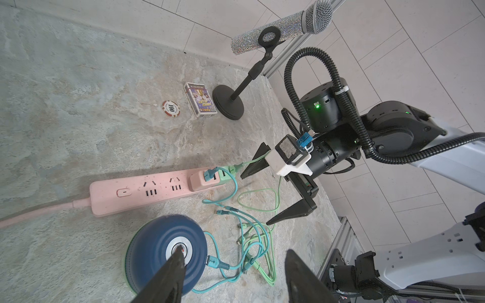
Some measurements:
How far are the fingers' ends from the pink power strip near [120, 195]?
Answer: My estimate: 21.6 cm.
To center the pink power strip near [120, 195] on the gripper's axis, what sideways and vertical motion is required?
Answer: The gripper should go 16.2 cm left and 6.2 cm down.
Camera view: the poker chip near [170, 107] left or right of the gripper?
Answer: Pretty sure it's left.
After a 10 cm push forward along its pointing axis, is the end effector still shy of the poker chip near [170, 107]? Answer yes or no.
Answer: yes
